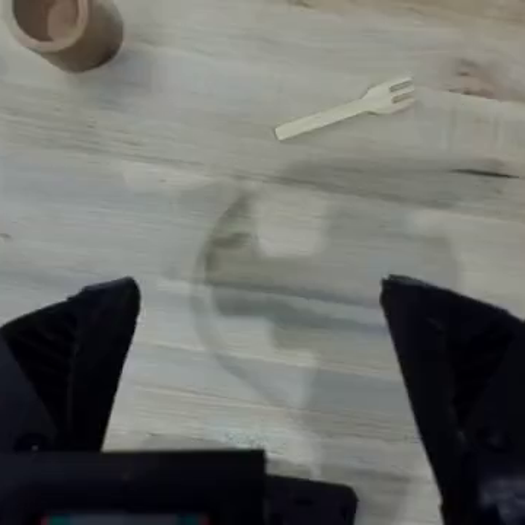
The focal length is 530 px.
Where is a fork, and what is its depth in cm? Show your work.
Location: (346, 108)
Edges: (275, 135), (414, 88)
Apparent size = √((414 - 275)² + (135 - 88)²) = 147 px
Physical size ≈ 11.4 cm
Distance = focal length × physical size / apparent size = 530 × 11.4 / 147 = 41.1 cm
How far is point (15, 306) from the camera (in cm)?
43.8
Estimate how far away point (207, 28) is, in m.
0.411
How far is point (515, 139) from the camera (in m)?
0.418
